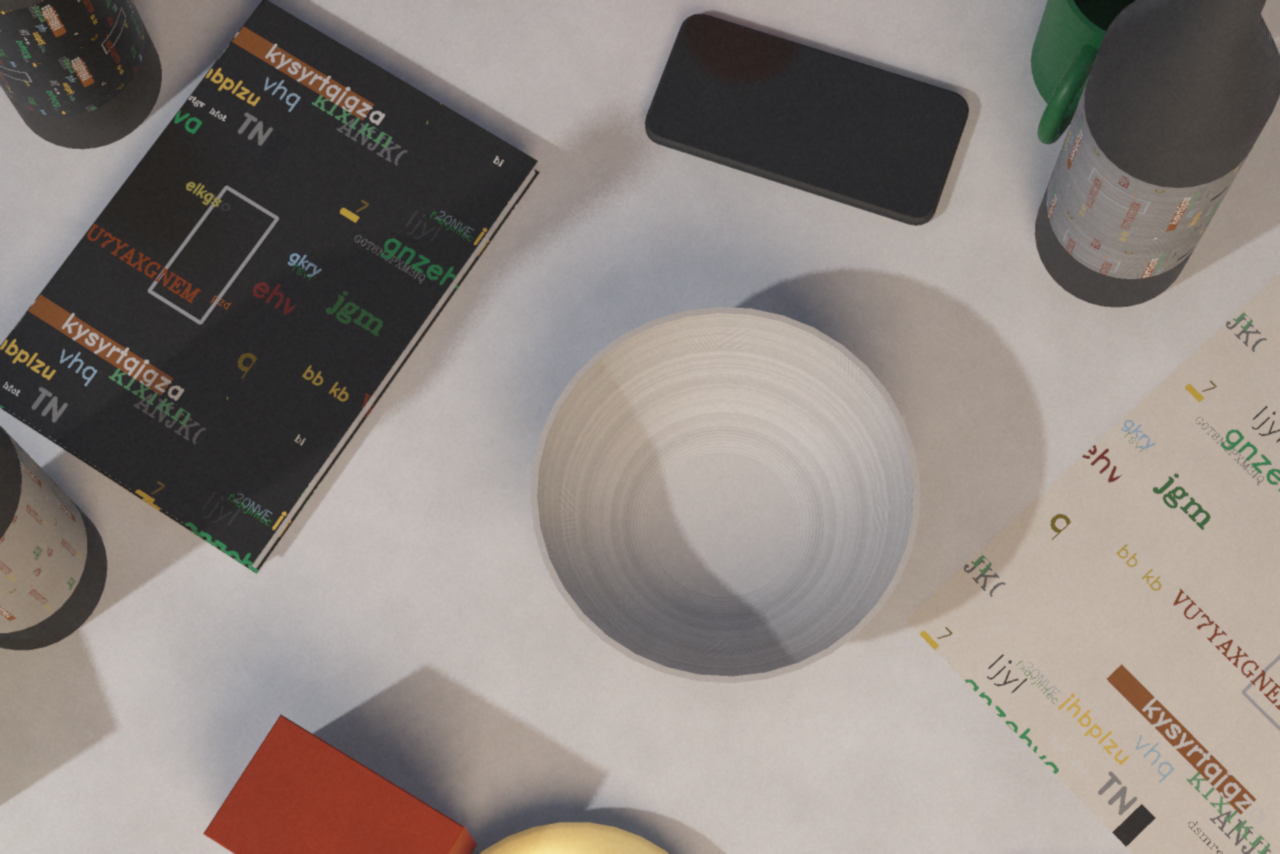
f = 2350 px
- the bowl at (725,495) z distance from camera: 111.4 centimeters
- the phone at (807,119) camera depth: 116.5 centimeters
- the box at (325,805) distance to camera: 101.3 centimeters
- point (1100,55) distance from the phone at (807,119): 21.7 centimeters
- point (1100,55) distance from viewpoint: 97.6 centimeters
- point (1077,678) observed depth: 108.9 centimeters
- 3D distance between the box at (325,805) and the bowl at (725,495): 24.1 centimeters
